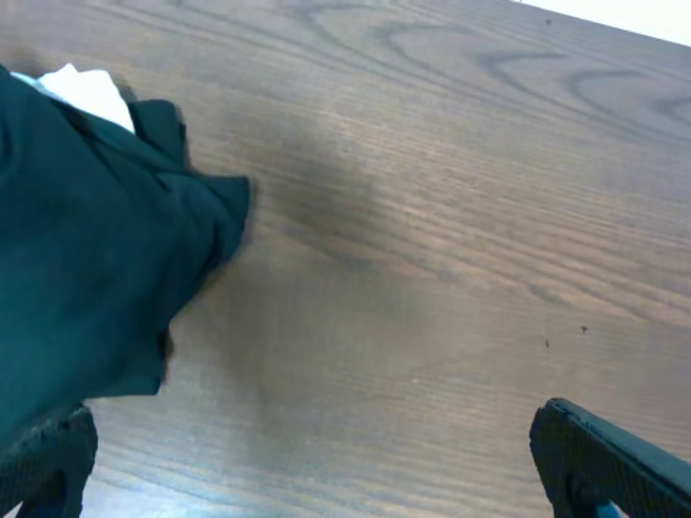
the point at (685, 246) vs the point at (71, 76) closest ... The point at (71, 76).
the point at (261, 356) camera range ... 0.329 m.
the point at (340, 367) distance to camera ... 0.338 m.
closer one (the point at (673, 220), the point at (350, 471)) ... The point at (350, 471).
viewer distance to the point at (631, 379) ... 0.386 m.
